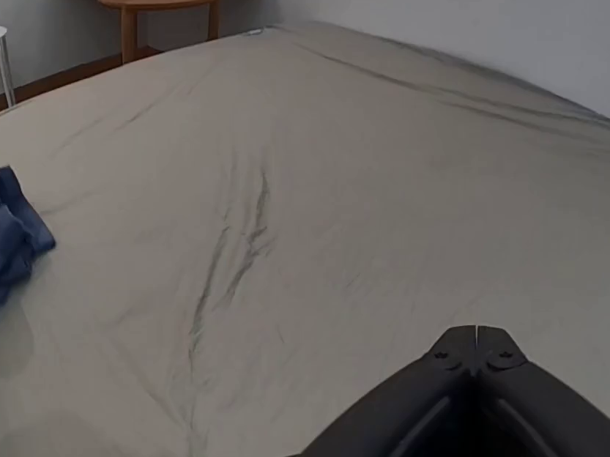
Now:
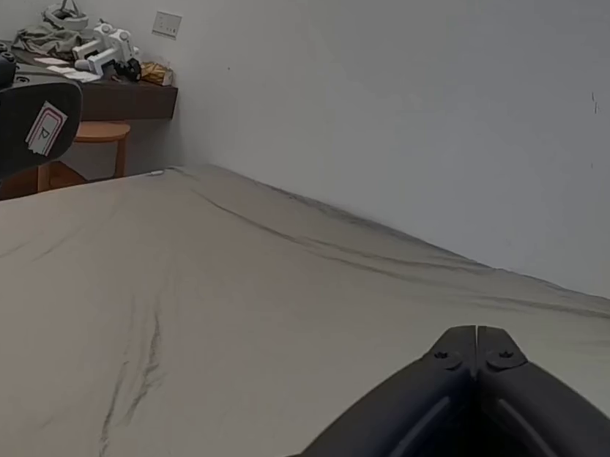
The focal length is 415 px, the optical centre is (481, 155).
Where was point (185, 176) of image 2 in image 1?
[286, 32]
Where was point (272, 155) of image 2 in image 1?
[381, 4]
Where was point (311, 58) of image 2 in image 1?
out of view
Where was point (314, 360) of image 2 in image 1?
[452, 214]
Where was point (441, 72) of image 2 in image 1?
out of view
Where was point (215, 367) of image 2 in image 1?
[337, 225]
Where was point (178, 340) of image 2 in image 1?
[290, 197]
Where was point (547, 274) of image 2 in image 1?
out of view
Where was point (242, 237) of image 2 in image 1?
[357, 86]
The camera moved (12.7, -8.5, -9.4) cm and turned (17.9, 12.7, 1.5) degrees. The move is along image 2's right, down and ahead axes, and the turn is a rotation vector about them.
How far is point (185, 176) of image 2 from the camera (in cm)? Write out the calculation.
Match in image 1: (286, 32)
Lens distortion: too large to triangulate
Depth by eye ≈ 123.3 cm
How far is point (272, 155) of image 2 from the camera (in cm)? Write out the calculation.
Match in image 1: (381, 4)
Lens distortion: too large to triangulate
Depth by eye ≈ 145.7 cm
